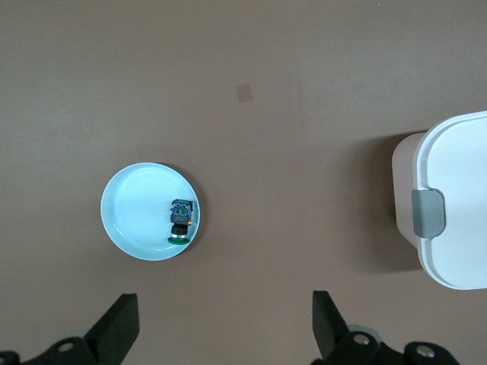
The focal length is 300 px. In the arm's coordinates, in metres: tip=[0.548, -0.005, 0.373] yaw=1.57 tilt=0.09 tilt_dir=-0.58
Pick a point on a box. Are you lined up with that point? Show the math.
Box: pixel (457, 198)
Going straight down, the gripper lands at: (251, 185)
Offset right in the picture ≈ 0.273 m
Offset up in the picture ≈ 0.006 m, after correcting for the viewing angle (in raw pixels, the point is below the landing spot)
Picture right, in the arm's axes = (cos(yaw), sin(yaw)) = (cos(1.57), sin(1.57)) = (0.001, 1.000)
Picture up, in the arm's axes = (-sin(yaw), cos(yaw)) = (-1.000, 0.001)
Move = offset right × picture right + offset up × picture up = 0.273 × (0.001, 1.000) + 0.006 × (-1.000, 0.001) = (-0.006, 0.273) m
New position = tip + move = (0.548, -0.005) + (-0.006, 0.273) = (0.542, 0.268) m
Length of the move = √((-0.006)² + 0.273²) = 0.273 m
Lined up (within 0.02 m)? 0.273 ≥ 0.02, so no
